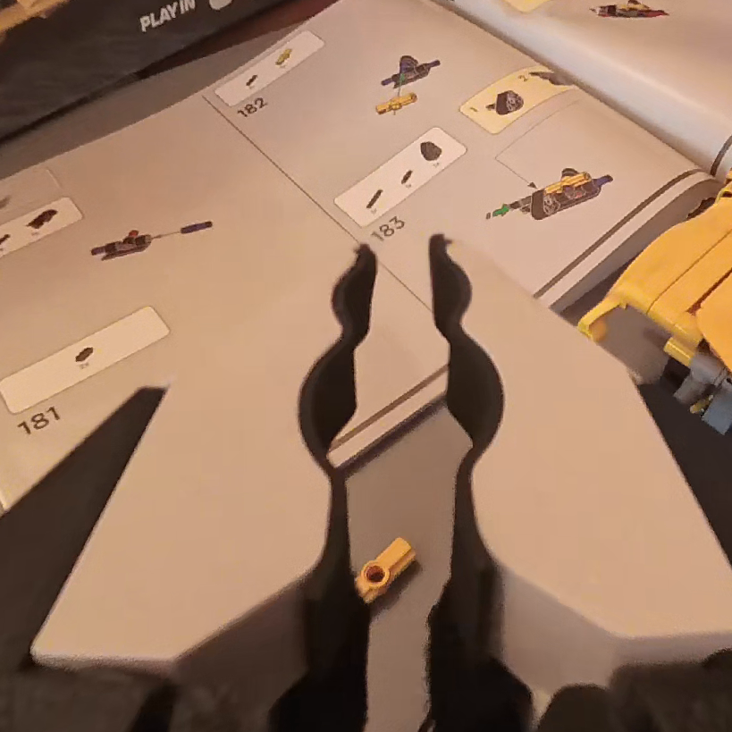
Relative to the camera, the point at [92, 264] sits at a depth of 27.1 centimetres.
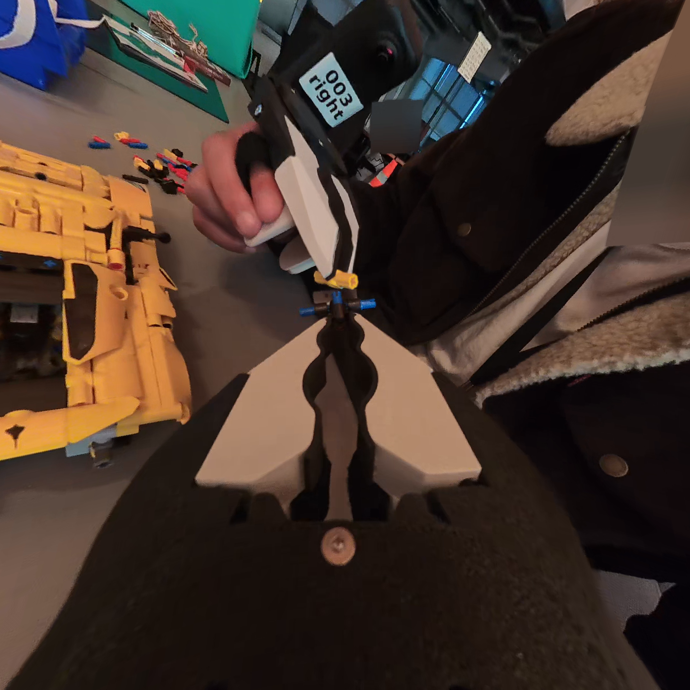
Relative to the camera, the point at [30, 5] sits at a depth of 27.0 centimetres.
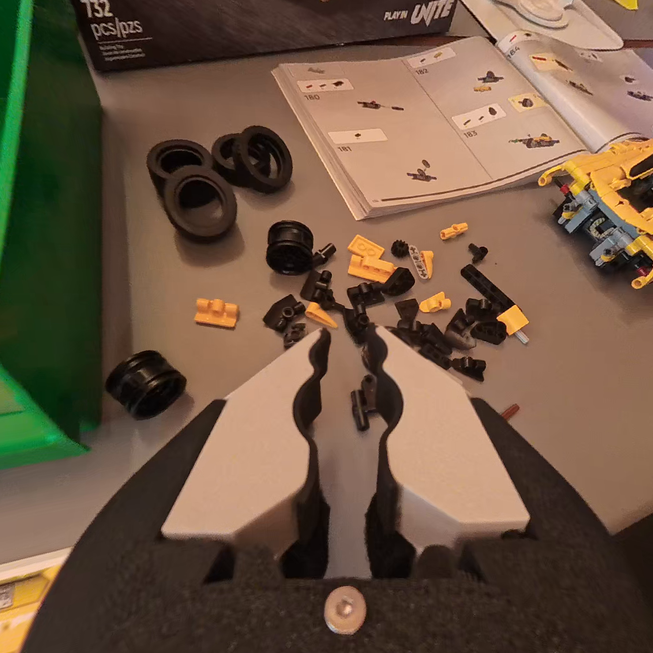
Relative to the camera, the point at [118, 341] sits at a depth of 21.7 centimetres.
